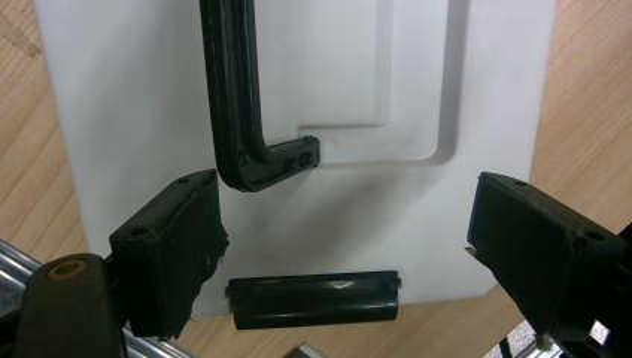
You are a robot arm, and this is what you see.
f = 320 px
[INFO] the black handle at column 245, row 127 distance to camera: 0.081 metres
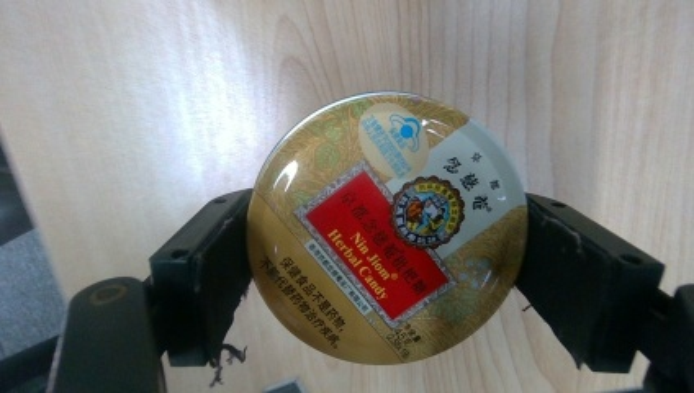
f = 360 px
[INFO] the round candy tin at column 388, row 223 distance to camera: 0.083 metres
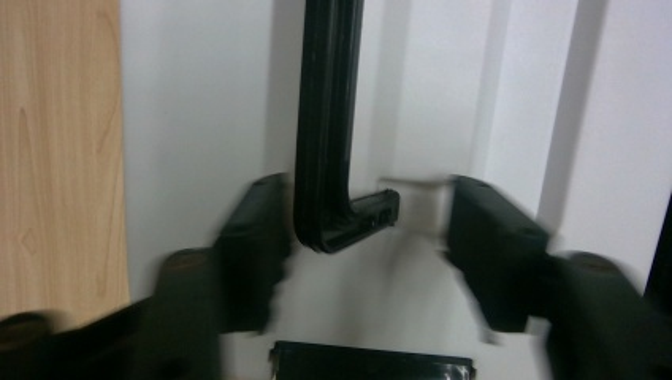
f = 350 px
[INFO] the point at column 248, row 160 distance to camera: 0.097 metres
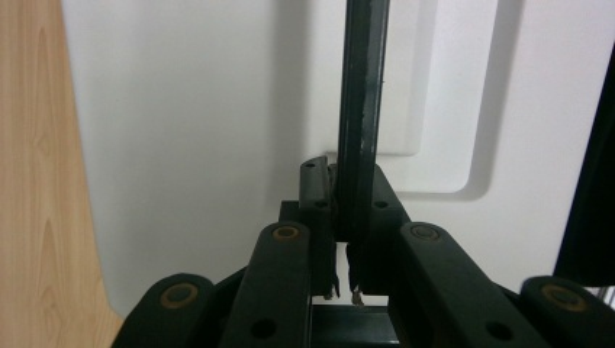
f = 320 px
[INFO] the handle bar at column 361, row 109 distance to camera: 0.075 metres
